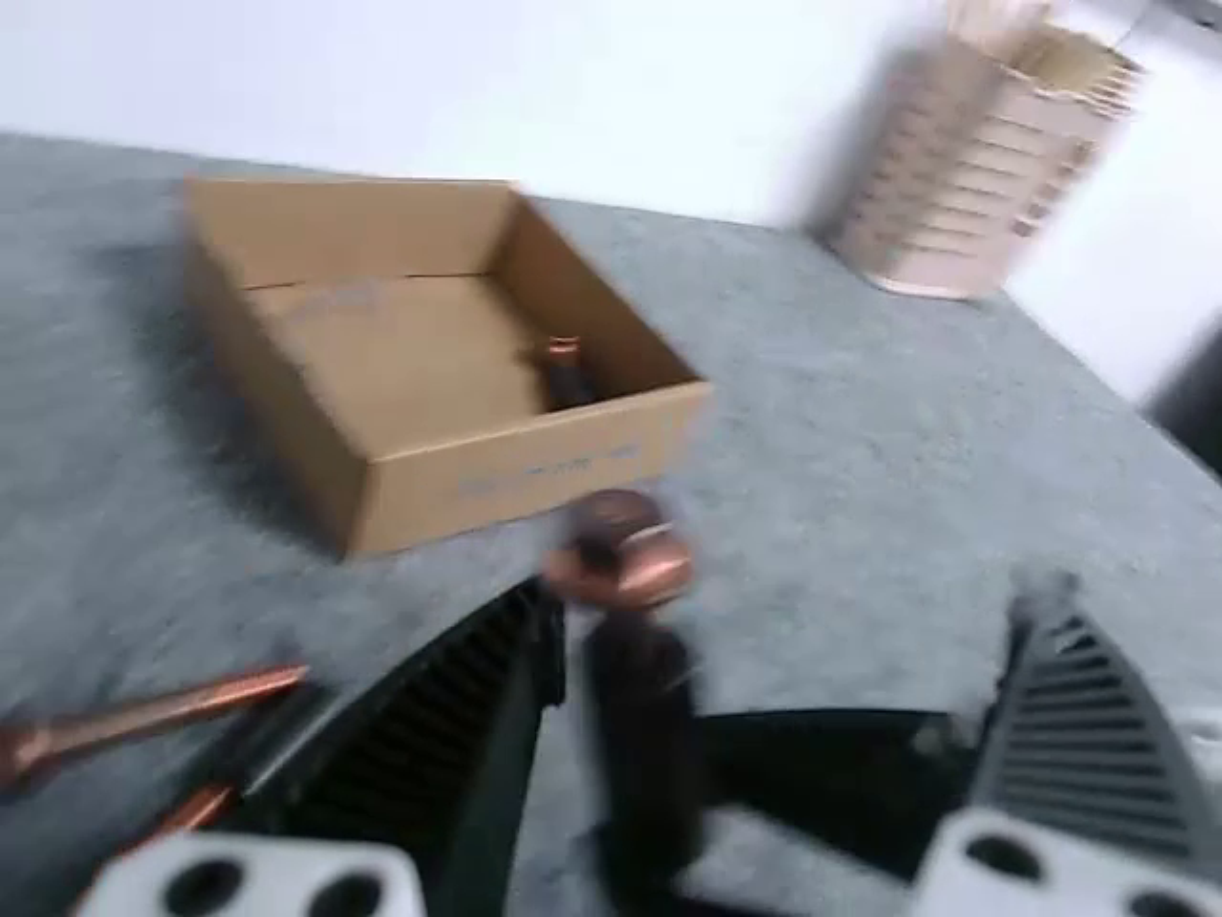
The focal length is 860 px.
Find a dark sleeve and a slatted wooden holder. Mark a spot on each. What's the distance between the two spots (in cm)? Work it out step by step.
Dark sleeve: at (642, 734), depth ≈ 12.4 cm
Slatted wooden holder: at (982, 153), depth ≈ 58.0 cm
Difference across the image ≈ 34.4 cm
Depth difference = 58.0 − 12.4 = 45.6 cm
Straight-line distance = √(difference across the image² + depth difference²) = √(34.4² + 45.6²) = 57.1 cm
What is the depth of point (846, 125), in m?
0.604
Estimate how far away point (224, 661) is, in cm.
23.2
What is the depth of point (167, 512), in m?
0.258
